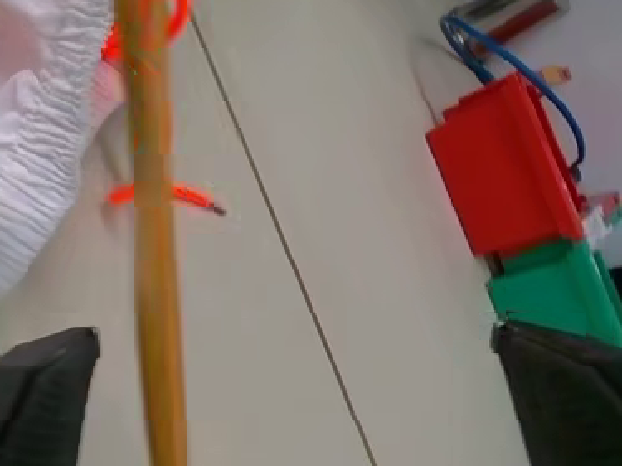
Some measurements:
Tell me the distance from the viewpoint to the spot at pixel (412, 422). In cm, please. The spot at pixel (412, 422) sits about 36.2 centimeters away.
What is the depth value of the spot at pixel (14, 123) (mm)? 194 millimeters from the camera.
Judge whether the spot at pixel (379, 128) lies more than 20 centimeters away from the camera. Yep
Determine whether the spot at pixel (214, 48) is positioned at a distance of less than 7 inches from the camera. Nope
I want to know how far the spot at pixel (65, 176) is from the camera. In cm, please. Somewhere near 20.1 centimeters.
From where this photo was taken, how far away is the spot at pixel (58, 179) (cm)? Maybe 20.3 centimeters.
